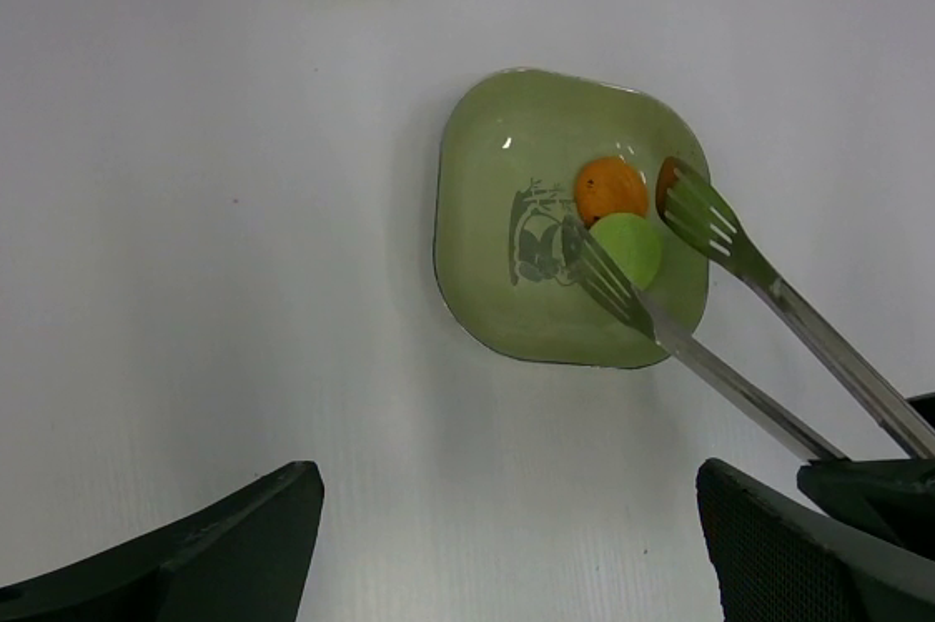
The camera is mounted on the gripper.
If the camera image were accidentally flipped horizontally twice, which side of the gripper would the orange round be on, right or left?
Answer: right
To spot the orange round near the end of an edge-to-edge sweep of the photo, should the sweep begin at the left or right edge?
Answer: left
